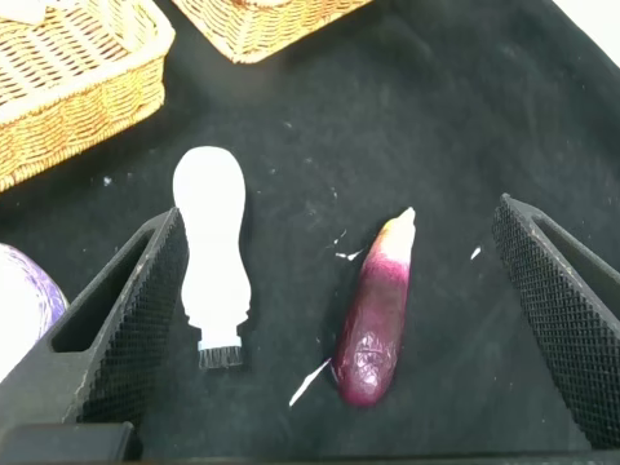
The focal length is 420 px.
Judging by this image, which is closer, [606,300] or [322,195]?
[606,300]

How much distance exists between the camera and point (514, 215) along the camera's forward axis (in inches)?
4.60

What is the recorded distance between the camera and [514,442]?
31.9 centimetres

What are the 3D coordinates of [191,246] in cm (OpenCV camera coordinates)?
(-7.8, 0.9, 27.4)

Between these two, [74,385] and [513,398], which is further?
[513,398]

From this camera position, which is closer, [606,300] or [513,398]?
[606,300]

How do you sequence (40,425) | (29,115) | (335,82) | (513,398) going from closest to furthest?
1. (40,425)
2. (29,115)
3. (513,398)
4. (335,82)

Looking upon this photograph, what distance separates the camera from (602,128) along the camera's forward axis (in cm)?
55.0

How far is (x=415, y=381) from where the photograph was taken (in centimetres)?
30.8

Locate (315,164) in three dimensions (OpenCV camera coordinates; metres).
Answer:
(0.005, -0.057, 0.353)

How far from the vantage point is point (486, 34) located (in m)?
0.530

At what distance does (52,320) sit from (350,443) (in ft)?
0.657

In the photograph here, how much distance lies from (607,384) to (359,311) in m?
0.202

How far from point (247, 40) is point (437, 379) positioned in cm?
31.5

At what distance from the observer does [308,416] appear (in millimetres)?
269

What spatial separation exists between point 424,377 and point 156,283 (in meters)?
0.263

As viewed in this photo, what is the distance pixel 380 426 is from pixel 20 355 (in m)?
0.224

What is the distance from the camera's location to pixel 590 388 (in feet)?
0.289

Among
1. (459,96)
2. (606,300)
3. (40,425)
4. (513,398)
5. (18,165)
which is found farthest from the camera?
(459,96)

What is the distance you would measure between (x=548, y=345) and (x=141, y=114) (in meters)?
0.302

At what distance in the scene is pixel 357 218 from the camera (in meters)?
0.346

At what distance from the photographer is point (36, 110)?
0.742 feet

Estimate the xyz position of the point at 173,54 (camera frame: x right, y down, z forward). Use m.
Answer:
(-0.114, -0.149, 0.346)
